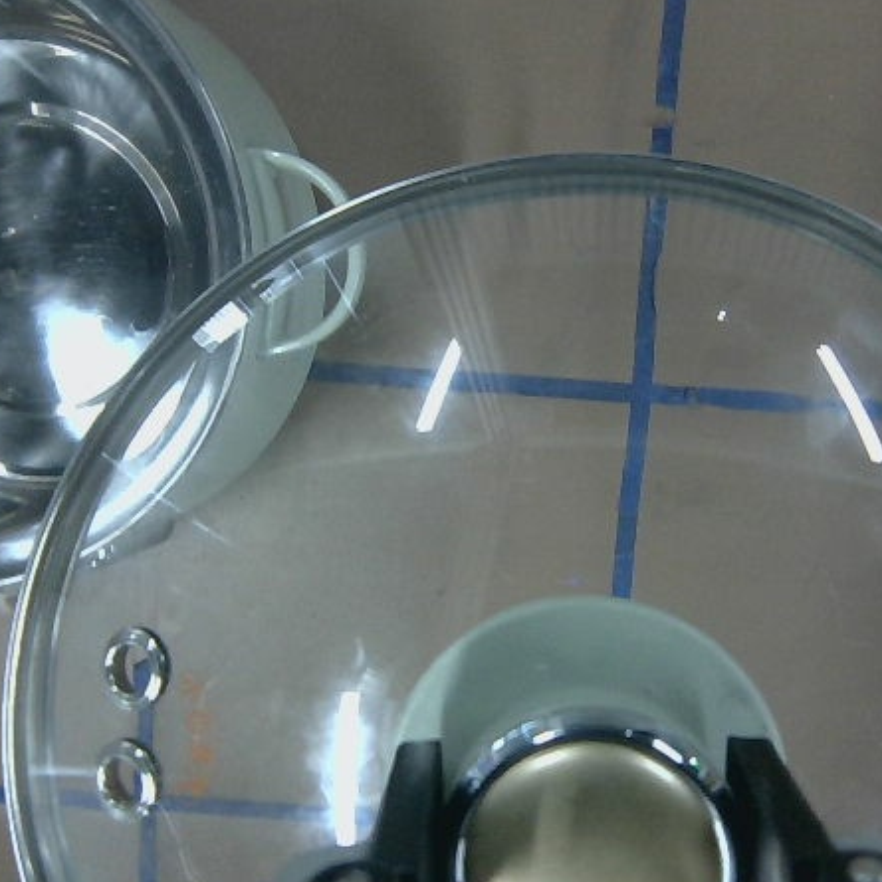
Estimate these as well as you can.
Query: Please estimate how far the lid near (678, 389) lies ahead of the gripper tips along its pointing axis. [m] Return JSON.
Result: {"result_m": 0.301}
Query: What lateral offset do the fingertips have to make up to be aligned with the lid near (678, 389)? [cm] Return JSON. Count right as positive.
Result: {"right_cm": 6.8}
